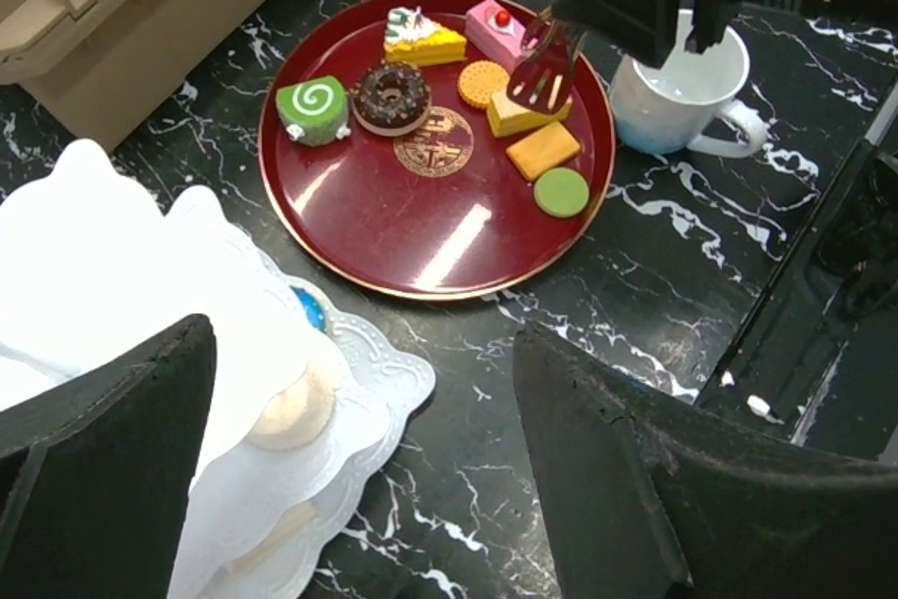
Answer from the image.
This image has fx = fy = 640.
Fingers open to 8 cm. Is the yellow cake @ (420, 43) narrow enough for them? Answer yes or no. yes
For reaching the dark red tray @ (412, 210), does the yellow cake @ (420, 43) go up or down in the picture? down
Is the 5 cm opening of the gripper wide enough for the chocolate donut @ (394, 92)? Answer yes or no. no
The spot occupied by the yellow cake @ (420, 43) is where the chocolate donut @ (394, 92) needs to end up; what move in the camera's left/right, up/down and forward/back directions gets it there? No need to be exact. right: 2 cm; up: 4 cm; forward: 0 cm
